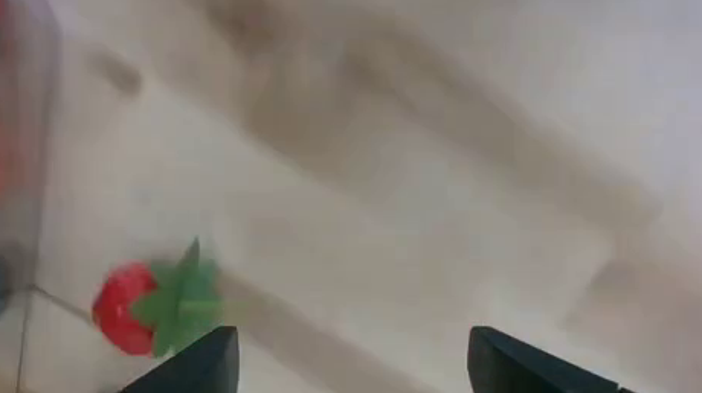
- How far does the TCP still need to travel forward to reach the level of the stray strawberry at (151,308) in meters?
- 0.045 metres.
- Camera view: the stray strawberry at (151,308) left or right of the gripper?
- Left.
